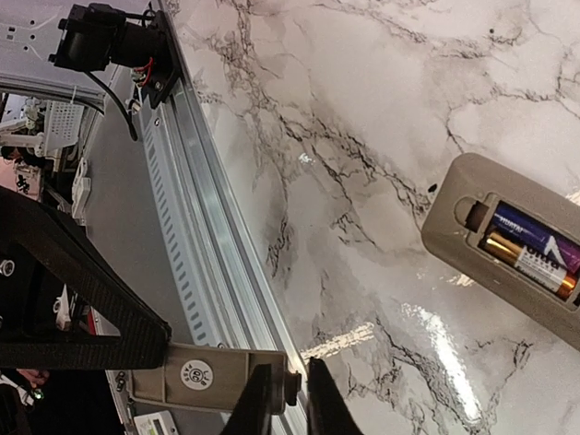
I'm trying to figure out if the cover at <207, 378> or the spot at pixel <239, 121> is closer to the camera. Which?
The cover at <207, 378> is closer to the camera.
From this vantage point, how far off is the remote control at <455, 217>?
The camera is 119 mm from the remote control at <455, 217>.
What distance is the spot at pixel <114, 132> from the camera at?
About 507 mm.
